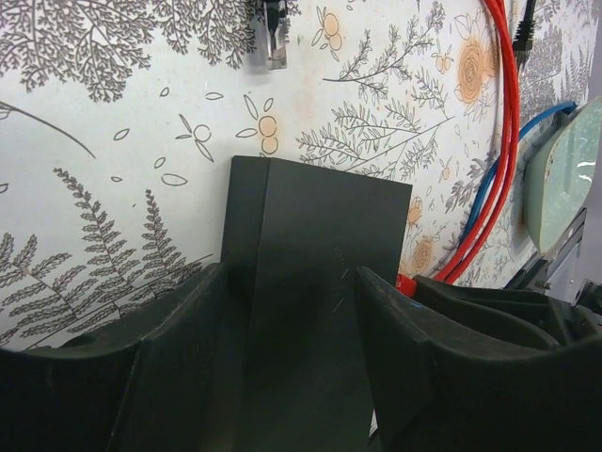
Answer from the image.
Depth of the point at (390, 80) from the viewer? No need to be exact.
From where the picture was taken, the point at (390, 80) is about 210 millimeters away.
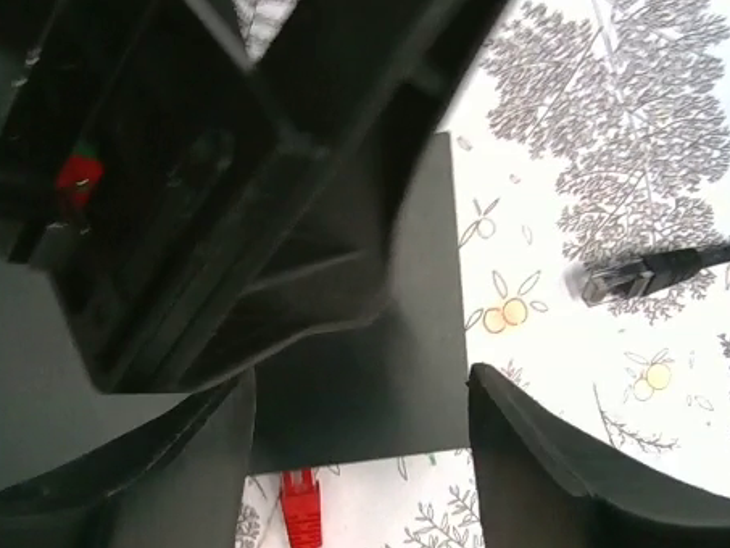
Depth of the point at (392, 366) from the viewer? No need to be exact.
From where the picture was taken, the point at (392, 366) is about 195 millimeters away.
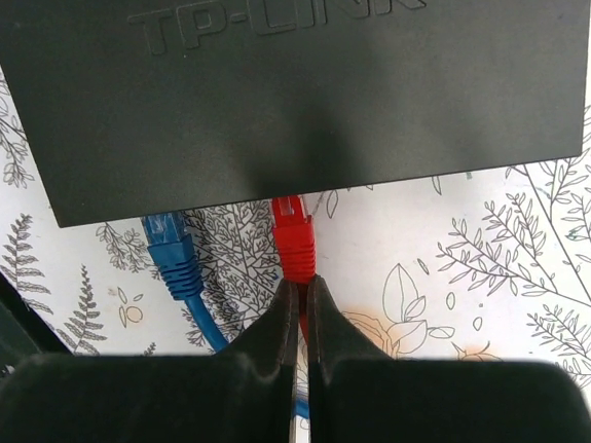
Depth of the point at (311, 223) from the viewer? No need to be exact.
From where the picture was taken, the point at (311, 223) is about 137 millimeters away.
